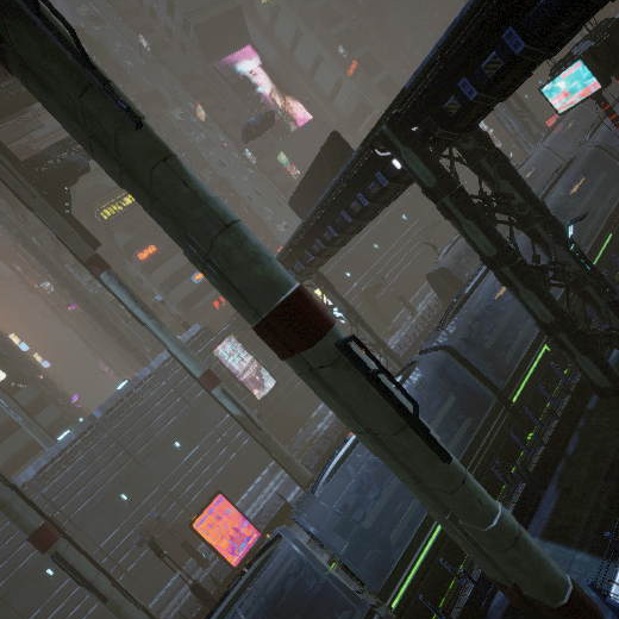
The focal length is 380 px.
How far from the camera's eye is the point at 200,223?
747 centimetres

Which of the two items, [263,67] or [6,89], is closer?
[6,89]

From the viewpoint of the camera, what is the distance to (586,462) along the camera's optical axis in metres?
12.1

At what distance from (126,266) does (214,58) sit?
33.9 m

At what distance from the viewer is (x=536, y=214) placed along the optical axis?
13.5 meters

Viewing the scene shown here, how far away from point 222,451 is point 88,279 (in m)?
25.5

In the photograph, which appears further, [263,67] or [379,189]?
[263,67]

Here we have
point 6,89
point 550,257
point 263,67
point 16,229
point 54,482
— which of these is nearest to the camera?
point 550,257

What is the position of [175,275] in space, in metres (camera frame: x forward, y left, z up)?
(45.18, 16.07, 3.96)

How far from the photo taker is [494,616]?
10.1 m

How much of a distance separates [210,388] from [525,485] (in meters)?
15.9

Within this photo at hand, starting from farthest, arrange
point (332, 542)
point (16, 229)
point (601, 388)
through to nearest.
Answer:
point (16, 229)
point (332, 542)
point (601, 388)

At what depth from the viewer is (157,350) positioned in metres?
44.6

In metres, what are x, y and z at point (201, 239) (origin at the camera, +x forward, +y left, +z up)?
(7.84, 2.23, 1.41)

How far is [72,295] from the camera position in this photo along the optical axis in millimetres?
46723

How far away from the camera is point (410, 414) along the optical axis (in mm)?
7723

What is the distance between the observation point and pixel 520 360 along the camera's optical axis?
50.0 feet

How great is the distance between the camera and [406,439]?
7.87 meters

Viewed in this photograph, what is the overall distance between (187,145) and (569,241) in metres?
51.4

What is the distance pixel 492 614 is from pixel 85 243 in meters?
24.0

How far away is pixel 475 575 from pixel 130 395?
28.9 metres

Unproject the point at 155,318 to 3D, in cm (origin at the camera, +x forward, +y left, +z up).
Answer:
(2147, 886, -55)

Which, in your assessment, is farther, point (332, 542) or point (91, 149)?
point (332, 542)
